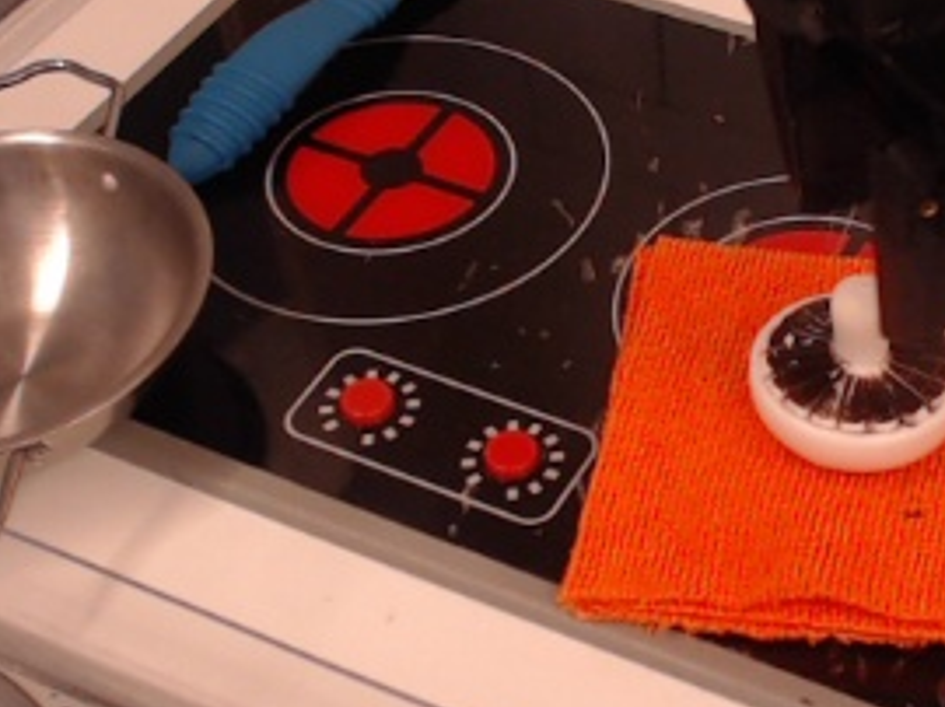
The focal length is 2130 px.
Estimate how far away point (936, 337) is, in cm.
38.9
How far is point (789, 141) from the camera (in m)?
0.419
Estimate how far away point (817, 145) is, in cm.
42.1
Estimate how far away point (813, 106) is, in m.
0.414
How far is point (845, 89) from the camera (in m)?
0.416
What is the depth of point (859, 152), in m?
0.426
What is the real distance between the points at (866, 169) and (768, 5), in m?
0.046
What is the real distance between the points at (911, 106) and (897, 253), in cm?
2.6
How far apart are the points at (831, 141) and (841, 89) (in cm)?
1.1
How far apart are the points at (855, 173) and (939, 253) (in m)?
0.065
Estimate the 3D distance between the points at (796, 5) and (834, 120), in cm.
2.7
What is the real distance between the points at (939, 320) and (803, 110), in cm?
5.2
